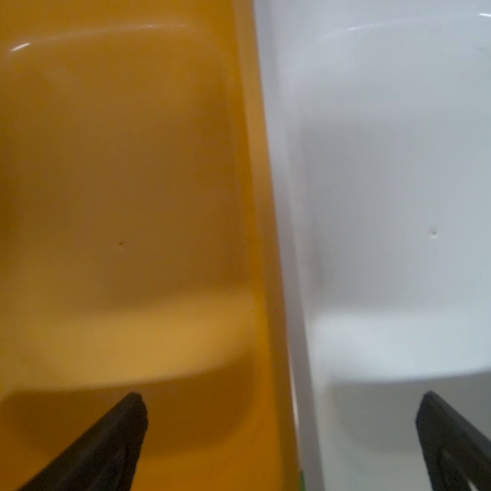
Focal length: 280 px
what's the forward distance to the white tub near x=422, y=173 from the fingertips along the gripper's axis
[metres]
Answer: 0.085 metres
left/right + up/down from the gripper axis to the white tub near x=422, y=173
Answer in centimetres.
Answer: 7.6 centimetres right; 5.3 centimetres up
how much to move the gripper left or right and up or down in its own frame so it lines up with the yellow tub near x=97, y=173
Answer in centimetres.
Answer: 9.6 centimetres left; 5.2 centimetres up
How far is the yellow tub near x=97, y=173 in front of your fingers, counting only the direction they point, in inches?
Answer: 3.6 inches
